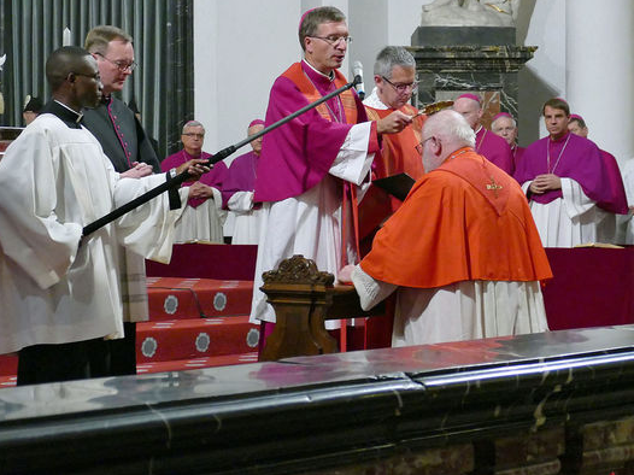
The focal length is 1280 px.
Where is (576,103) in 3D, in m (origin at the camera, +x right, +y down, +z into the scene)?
(2.60, -1.34, 12.64)

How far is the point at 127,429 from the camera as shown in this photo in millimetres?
1591

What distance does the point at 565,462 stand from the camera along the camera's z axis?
2.16 meters

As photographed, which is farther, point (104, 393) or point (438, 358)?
point (438, 358)

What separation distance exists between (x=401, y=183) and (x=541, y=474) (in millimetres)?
3704

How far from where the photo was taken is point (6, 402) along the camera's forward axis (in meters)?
1.66

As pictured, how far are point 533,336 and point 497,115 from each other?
8.83m

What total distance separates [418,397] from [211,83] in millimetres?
10978

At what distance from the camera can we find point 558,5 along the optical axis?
43.1ft

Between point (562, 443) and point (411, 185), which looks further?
point (411, 185)

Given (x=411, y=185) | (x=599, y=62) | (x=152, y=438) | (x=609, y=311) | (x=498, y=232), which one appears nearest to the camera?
(x=152, y=438)

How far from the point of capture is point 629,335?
244 centimetres

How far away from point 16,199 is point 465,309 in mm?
1711

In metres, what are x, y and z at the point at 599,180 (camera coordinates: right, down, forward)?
(2.24, -0.45, 10.04)

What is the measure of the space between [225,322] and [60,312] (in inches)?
90.1

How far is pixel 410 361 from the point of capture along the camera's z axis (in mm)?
2061

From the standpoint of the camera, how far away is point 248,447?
5.62ft

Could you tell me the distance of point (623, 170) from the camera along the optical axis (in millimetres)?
12011

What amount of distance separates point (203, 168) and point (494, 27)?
7.60 metres

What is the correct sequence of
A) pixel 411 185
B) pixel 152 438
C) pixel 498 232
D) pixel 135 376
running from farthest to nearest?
pixel 411 185 > pixel 498 232 > pixel 135 376 > pixel 152 438

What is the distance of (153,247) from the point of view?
4.69m

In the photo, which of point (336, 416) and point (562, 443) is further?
point (562, 443)

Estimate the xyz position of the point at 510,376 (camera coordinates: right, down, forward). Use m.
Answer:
(0.30, 0.22, 1.98)
